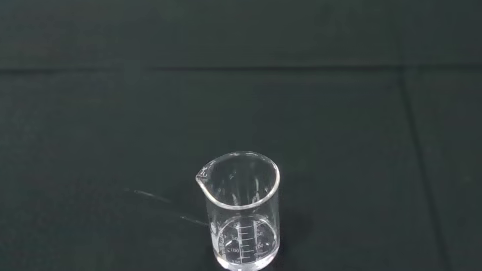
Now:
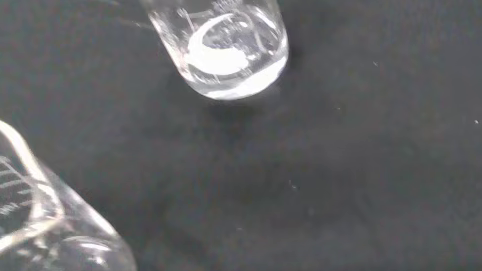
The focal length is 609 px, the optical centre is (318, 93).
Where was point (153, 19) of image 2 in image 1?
[212, 225]
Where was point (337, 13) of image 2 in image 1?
[308, 222]
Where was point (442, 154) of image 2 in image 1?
out of view
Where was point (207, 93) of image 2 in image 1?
[230, 268]
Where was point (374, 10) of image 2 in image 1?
[330, 222]
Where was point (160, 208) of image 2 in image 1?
out of view
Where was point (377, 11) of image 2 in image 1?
[332, 223]
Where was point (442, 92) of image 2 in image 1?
out of view
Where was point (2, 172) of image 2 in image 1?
out of view
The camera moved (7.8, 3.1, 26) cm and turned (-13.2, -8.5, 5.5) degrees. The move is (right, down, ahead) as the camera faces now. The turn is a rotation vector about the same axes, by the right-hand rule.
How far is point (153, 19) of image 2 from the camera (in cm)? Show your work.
In image 1: (212, 225)
Lens distortion: small
With the camera's turn undone = (212, 225) rotated by (13.2, 8.5, -5.5) degrees = (311, 87)
Shift in x = 311 - 153 = 158 px
Pixels from centre = 311 - 318 = -7 px
Depth = (focal length * move right - pixels from centre * move ahead) / shift = (609 * 7.8 - (-7) * 26) / 158 = (4750.2 - (-182)) / 158 = 4932.2 / 158 = 31.2 cm
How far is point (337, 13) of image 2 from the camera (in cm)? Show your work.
In image 1: (308, 222)
Lens distortion: small
With the camera's turn undone = (308, 222) rotated by (13.2, 8.5, -5.5) degrees = (404, 76)
Shift in x = 404 - 337 = 67 px
Pixels from centre = 404 - 318 = 86 px
Depth = (focal length * move right - pixels from centre * move ahead) / shift = (609 * 7.8 - 86 * 26) / 67 = (4750.2 - 2236) / 67 = 2514.2 / 67 = 37.5 cm
